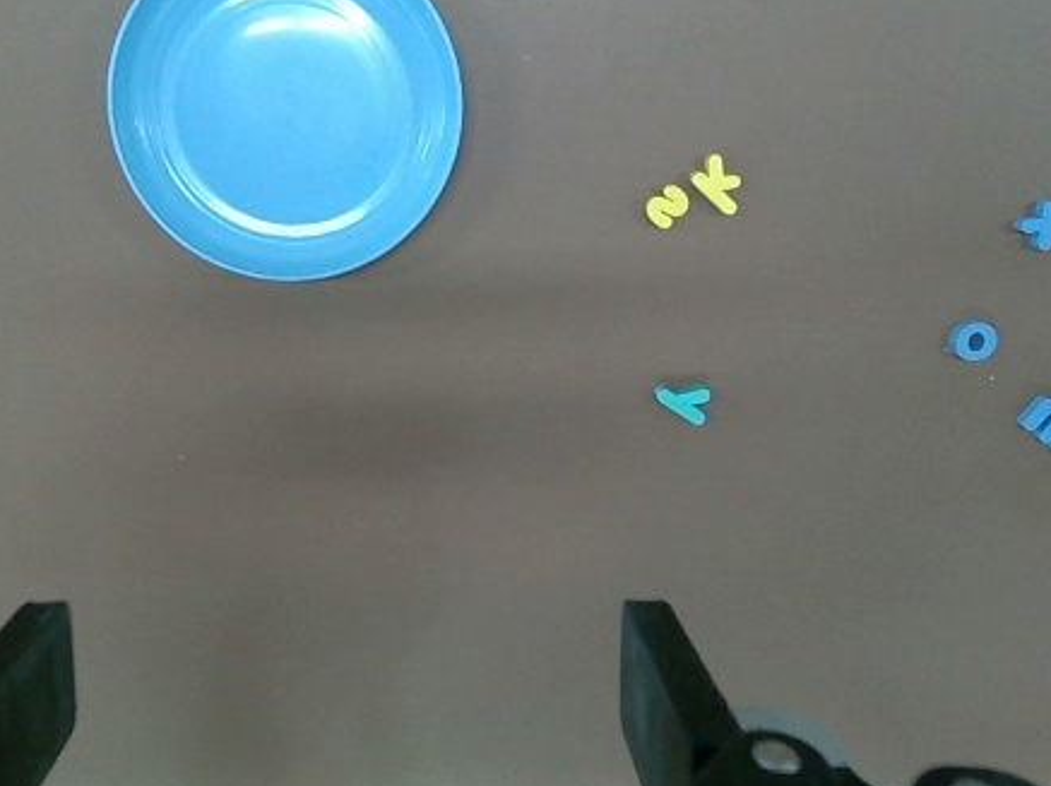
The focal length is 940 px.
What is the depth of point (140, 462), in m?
0.589
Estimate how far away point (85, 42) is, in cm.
53.5
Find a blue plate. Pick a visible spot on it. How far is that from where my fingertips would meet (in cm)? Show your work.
Where the fingertips would meet: pixel (350, 622), depth ≈ 16.4 cm
Blue plate: pixel (287, 73), depth ≈ 53.2 cm
Forward = object depth - fingertip depth = 53.2 - 16.4 = 36.8 cm
Right of the fingertips ≈ -5.9 cm
Down from the fingertips ≈ -17.5 cm
Total distance = √(forward² + right² + down²) = √(36.8² + (-5.9)² + (-17.5)²) = 41.2 cm
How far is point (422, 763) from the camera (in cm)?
63.2
